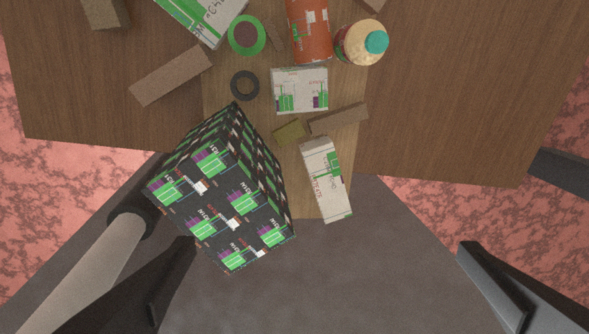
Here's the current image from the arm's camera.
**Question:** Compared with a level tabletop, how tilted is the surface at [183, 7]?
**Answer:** 0°

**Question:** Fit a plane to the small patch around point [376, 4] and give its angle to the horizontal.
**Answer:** 0°

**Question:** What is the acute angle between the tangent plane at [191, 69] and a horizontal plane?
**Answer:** 0°

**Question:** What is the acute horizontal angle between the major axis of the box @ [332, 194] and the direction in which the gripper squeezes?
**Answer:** 72°

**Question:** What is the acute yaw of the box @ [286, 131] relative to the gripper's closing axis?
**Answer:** 28°

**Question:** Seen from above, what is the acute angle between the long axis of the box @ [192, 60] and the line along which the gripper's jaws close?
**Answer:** 29°

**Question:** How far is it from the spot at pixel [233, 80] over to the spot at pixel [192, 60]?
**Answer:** 3.1 inches

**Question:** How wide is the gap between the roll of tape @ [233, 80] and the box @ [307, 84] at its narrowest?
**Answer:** 0.9 inches

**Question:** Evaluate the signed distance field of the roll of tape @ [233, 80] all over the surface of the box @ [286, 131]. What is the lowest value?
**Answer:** 2.9 inches

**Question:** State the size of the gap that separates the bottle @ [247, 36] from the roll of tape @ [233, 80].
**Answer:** 1.0 inches

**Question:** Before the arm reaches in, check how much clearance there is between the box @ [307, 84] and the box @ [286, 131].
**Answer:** 1.1 inches

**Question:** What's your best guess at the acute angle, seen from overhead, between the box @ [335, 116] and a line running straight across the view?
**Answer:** 18°

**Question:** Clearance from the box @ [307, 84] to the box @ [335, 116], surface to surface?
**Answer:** 1.1 inches

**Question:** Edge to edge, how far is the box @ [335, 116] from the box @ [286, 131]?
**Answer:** 0.3 inches

